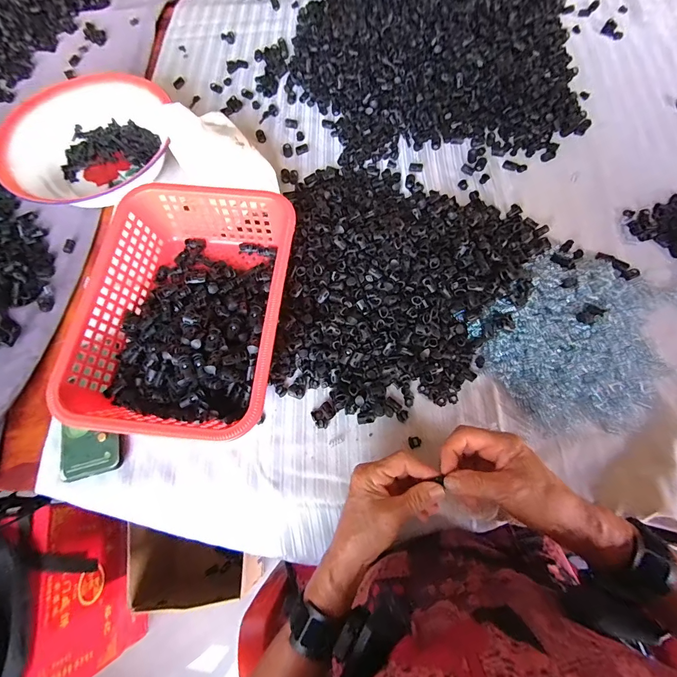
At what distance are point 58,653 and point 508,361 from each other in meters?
0.796

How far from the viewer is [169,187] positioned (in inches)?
17.67

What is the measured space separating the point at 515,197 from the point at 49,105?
702mm

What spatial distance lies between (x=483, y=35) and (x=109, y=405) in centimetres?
77.1

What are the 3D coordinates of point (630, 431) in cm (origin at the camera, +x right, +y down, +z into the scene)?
(33.1, 10.5, 40.5)

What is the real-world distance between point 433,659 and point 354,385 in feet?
0.806

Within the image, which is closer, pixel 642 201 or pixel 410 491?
pixel 410 491

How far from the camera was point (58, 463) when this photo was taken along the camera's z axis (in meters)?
0.411

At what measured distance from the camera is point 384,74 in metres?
0.579

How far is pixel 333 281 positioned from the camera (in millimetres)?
443

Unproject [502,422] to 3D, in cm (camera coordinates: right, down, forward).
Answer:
(18.9, 9.7, 41.2)

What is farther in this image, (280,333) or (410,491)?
(280,333)

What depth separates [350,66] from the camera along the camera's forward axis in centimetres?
58.1

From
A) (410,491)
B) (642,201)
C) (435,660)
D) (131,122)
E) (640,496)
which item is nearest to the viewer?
(435,660)

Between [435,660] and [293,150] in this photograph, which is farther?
[293,150]

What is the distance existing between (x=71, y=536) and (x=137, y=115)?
72.3cm

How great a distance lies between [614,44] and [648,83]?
0.098 metres

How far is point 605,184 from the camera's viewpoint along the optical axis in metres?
0.519

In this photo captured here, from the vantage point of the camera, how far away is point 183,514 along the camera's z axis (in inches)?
16.45

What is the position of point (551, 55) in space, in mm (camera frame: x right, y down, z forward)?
(354, -471, 595)

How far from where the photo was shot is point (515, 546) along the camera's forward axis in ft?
1.475

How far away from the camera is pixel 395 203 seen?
498mm

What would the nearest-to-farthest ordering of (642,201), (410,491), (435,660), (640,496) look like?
(435,660) → (410,491) → (640,496) → (642,201)
